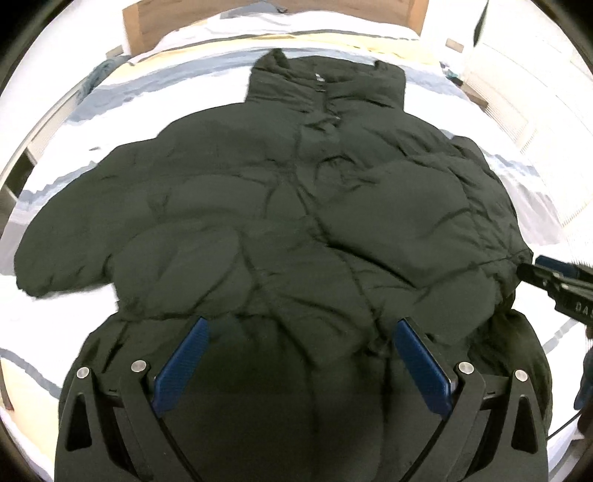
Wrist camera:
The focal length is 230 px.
Q1. How much distance separates the camera from the point at (440, 190)?
A1. 15.8 cm.

Q2. Does the point at (312, 421) or the point at (132, 170) sit farther from the camera?
A2. The point at (132, 170).

Q3. Distance of the point at (210, 430) from camera < 18 cm?
A3. Yes.

Q4. Camera distance of the point at (219, 96)?
A4. 37.5 cm.

Q5. Are the camera and the point at (264, 110) separated by more than 70 cm?
A5. No.

Q6. What's the range from the camera to the point at (209, 324)?
A6. 14.1 cm.

Q7. Now find how far the point at (219, 96) is from the point at (440, 190).
A7. 45.0 cm.

